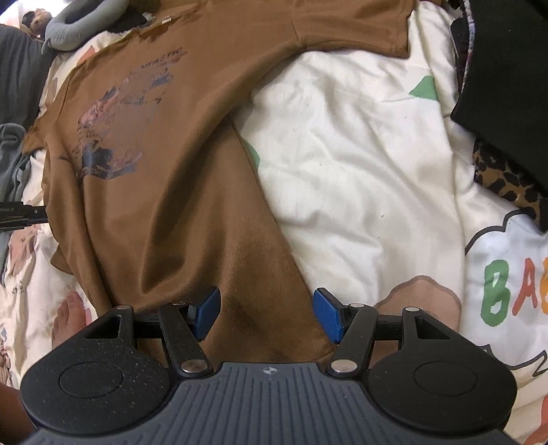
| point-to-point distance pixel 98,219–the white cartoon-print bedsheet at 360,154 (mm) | 266 |
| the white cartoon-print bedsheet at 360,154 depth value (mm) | 180 |
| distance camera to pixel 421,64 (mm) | 193 |
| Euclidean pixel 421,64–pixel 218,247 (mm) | 275 |
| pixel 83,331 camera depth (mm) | 61 |
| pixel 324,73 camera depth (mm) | 226 |
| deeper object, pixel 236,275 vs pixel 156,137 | pixel 156,137 |
